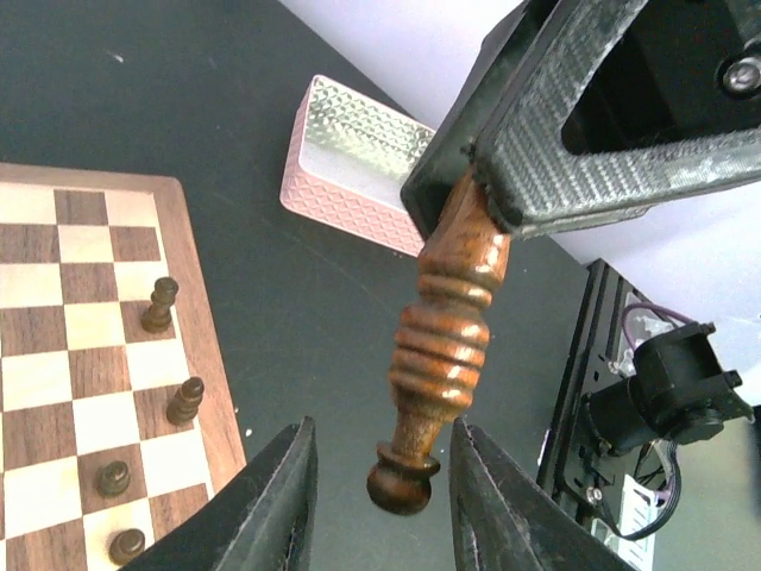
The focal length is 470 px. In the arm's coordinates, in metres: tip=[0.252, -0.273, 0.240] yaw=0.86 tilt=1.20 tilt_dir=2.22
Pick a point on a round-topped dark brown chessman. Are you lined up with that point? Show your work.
Round-topped dark brown chessman: at (442, 333)
Spot straight below the gripper: (385, 449)
Gap right in the picture ≈ -0.006 m, ignoring height (the point only appears right of the landing spot because of the viewpoint)
Gap up in the picture ≈ 0.007 m
Picture right, in the arm's axes = (cos(yaw), sin(yaw)) = (cos(0.86), sin(0.86)) = (0.652, 0.758)
Picture up, in the arm's axes = (-sin(yaw), cos(yaw)) = (-0.758, 0.652)
Move = gap right × picture right + gap up × picture up = -0.006 × (0.652, 0.758) + 0.007 × (-0.758, 0.652) = (-0.009, 0.000) m
Target = tip + move = (0.252, -0.273) + (-0.009, 0.000) = (0.243, -0.273) m
Distance to move = √((-0.009)² + 0.000²) = 0.009 m
Lined up (within 0.02 m)? 0.009 < 0.02, so yes
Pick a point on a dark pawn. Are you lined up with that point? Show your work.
Dark pawn: at (157, 318)
Spot straight below the gripper: (385, 449)
Gap right in the picture ≈ -0.062 m
Gap up in the picture ≈ 0.133 m
Picture right, in the arm's axes = (cos(yaw), sin(yaw)) = (cos(0.86), sin(0.86)) = (0.652, 0.758)
Picture up, in the arm's axes = (-sin(yaw), cos(yaw)) = (-0.758, 0.652)
Move = gap right × picture right + gap up × picture up = -0.062 × (0.652, 0.758) + 0.133 × (-0.758, 0.652) = (-0.141, 0.040) m
Target = tip + move = (0.252, -0.273) + (-0.141, 0.040) = (0.111, -0.233) m
Distance to move = √((-0.141)² + 0.040²) = 0.147 m
Lined up (within 0.02 m)? 0.147 ≥ 0.02, so no
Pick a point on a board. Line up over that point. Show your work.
Board: at (88, 238)
Spot straight below the gripper: (385, 449)
Gap right in the picture ≈ -0.121 m
Gap up in the picture ≈ 0.186 m
Picture right, in the arm's axes = (cos(yaw), sin(yaw)) = (cos(0.86), sin(0.86)) = (0.652, 0.758)
Picture up, in the arm's axes = (-sin(yaw), cos(yaw)) = (-0.758, 0.652)
Move = gap right × picture right + gap up × picture up = -0.121 × (0.652, 0.758) + 0.186 × (-0.758, 0.652) = (-0.220, 0.030) m
Target = tip + move = (0.252, -0.273) + (-0.220, 0.030) = (0.032, -0.243) m
Distance to move = √((-0.220)² + 0.030²) = 0.222 m
Lined up already (within 0.02 m)? 0.222 ≥ 0.02, so no
